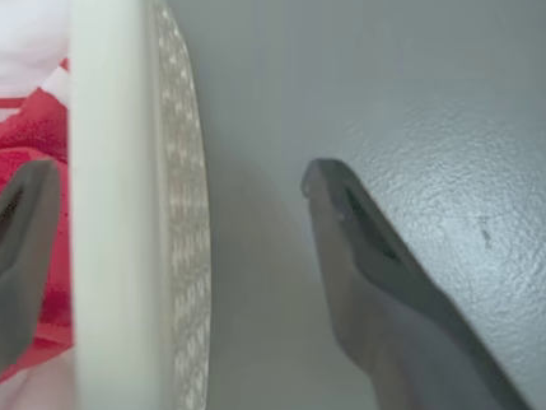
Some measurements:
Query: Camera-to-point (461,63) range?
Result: 8.5in.
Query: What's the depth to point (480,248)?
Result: 8.4in.
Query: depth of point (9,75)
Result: 6.7in.
